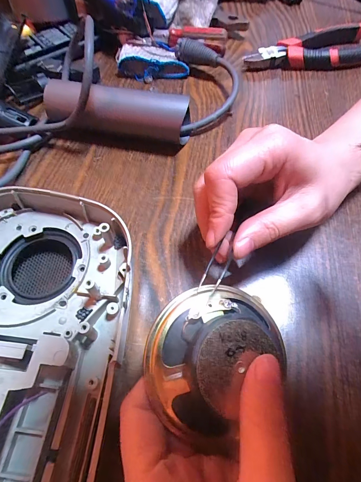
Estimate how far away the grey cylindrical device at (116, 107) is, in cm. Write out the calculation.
Edge pixels: (43, 96), (185, 118)
Physical size ≈ 12.8 cm
Size in pixels = √((185 - 43)² + (118 - 96)²) = 144 px
Focal length ≈ 280 px
Distance from the camera = focal length · physical size / size in pixels = 280 · 12.8 / 144 = 24.9 cm
